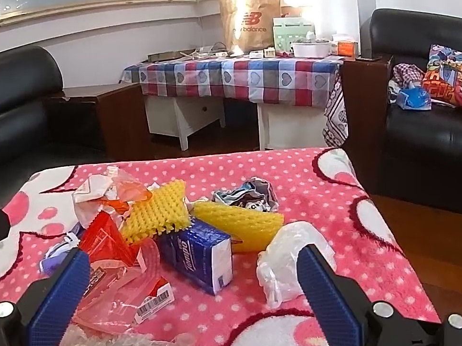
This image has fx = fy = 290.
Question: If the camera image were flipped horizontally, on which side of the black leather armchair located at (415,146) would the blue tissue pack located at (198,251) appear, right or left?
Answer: right

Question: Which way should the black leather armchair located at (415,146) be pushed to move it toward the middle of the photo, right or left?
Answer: left

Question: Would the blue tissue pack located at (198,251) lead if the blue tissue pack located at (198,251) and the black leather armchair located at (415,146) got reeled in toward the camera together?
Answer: yes

